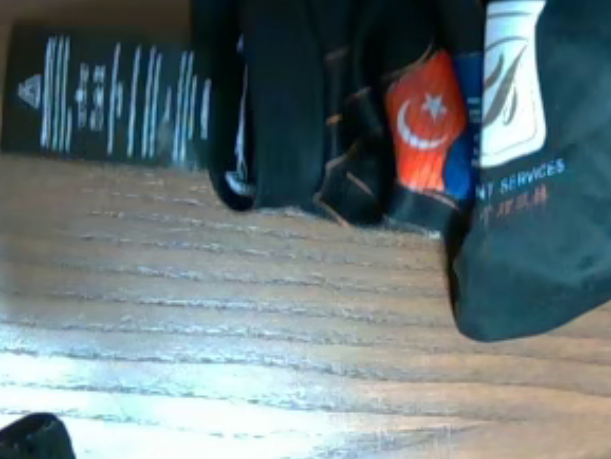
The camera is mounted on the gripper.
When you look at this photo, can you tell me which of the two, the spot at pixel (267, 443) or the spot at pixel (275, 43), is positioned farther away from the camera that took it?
the spot at pixel (267, 443)
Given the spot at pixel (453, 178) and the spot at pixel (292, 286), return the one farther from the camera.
the spot at pixel (292, 286)
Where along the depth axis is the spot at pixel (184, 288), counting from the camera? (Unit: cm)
18.0 cm
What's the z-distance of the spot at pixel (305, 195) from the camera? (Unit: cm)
16.5 cm
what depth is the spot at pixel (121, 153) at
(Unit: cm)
16.9 cm
